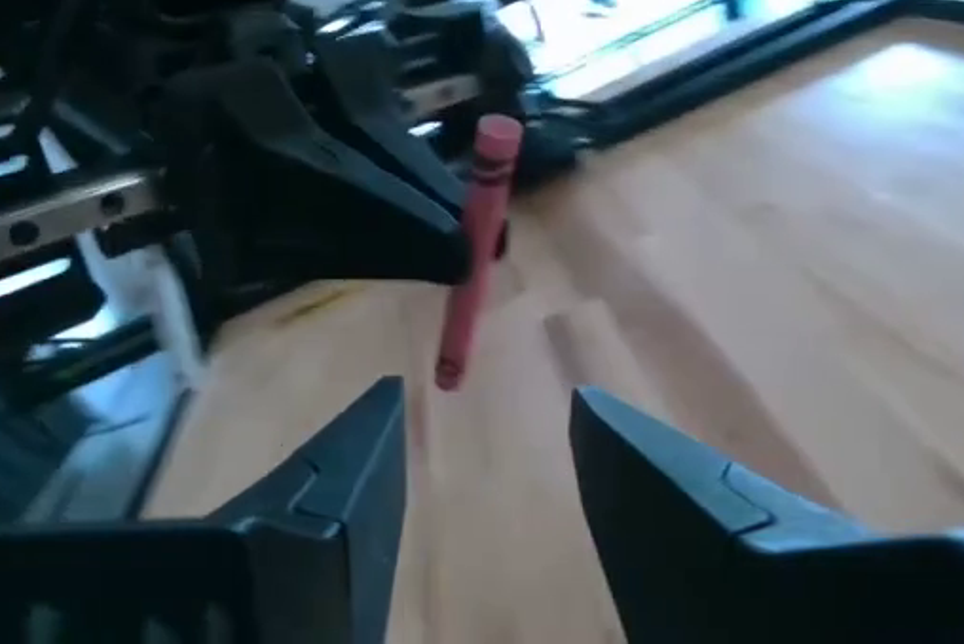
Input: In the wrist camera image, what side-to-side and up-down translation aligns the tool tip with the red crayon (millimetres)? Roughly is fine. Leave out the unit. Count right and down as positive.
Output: (+0, -45)
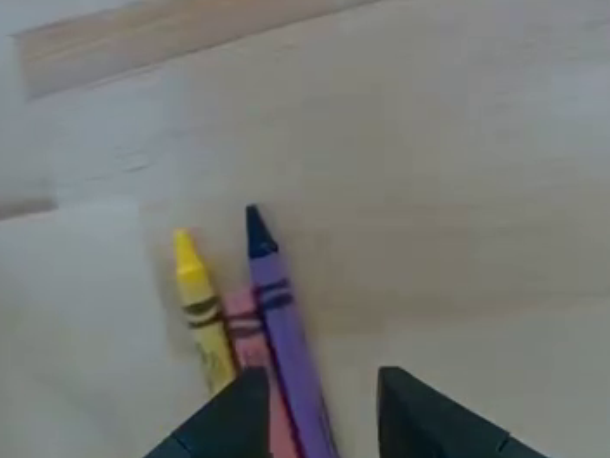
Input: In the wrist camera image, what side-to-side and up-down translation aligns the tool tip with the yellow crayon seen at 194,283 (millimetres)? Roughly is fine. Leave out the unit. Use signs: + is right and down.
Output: (-32, -9)
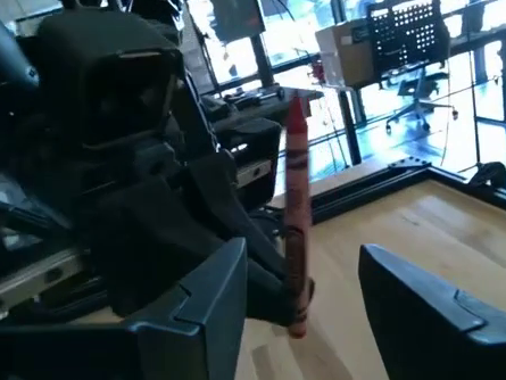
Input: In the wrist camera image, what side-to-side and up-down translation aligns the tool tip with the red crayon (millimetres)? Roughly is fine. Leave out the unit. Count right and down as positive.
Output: (-4, -7)
